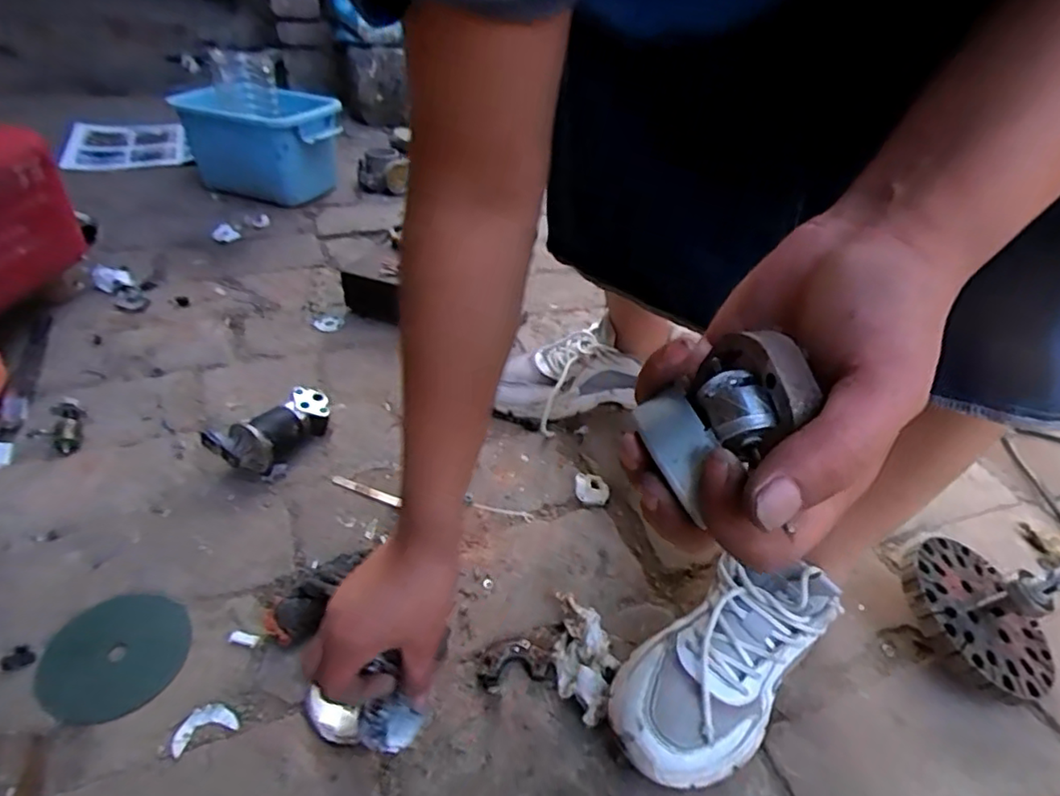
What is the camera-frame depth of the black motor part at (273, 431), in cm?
65.6
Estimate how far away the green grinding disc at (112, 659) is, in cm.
48.3
